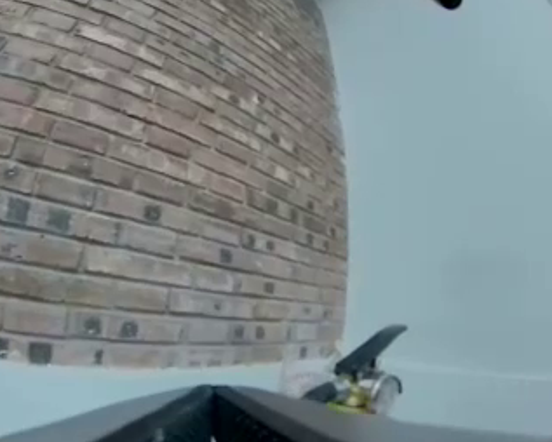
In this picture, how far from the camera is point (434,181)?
~88.7 centimeters.

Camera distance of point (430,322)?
~76.6 centimeters.

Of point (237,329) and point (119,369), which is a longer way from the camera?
Point (237,329).

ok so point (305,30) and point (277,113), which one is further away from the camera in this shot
Point (305,30).

